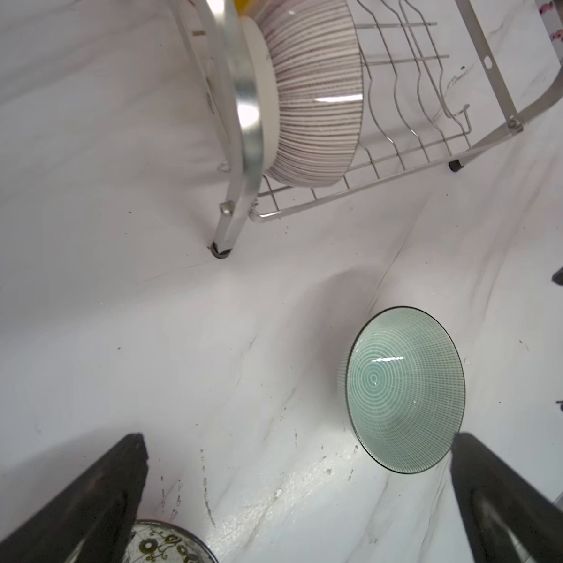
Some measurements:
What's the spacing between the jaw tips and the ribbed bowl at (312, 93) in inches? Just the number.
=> 5.9
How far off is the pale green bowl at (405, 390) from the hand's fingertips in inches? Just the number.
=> 8.8
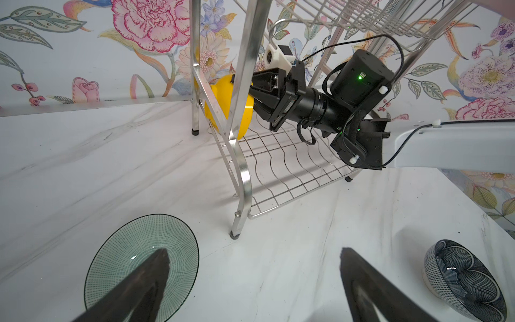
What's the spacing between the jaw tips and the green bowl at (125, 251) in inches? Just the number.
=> 8.6
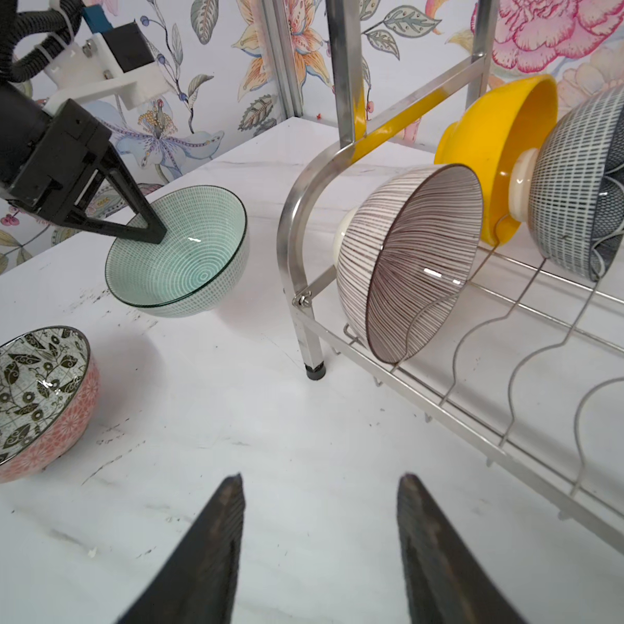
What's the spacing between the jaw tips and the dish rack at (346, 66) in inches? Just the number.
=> 7.4
